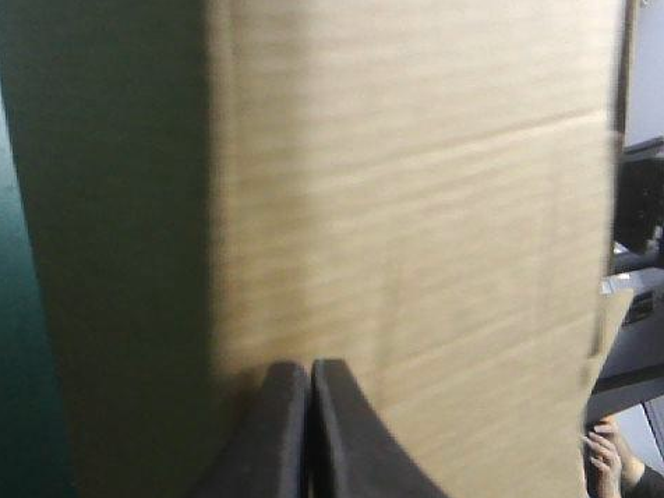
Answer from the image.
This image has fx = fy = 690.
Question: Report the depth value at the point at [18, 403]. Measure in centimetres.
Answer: 29.1

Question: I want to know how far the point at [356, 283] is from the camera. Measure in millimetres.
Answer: 128

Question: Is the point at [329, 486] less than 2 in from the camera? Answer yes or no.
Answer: no

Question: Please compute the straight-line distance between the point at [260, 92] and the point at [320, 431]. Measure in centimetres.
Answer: 5.2

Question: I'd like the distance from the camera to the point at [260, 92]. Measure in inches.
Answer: 4.2

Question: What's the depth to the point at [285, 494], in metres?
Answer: 0.078

